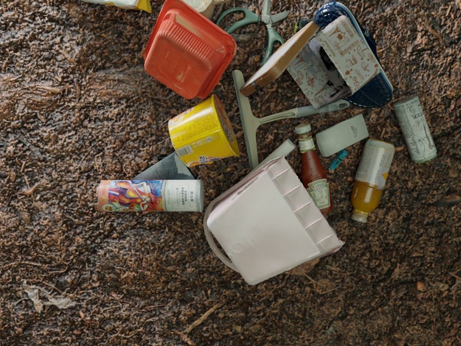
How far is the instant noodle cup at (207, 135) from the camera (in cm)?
91.9
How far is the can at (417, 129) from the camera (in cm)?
99.9
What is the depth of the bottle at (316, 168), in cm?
97.8
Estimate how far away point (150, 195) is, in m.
0.899
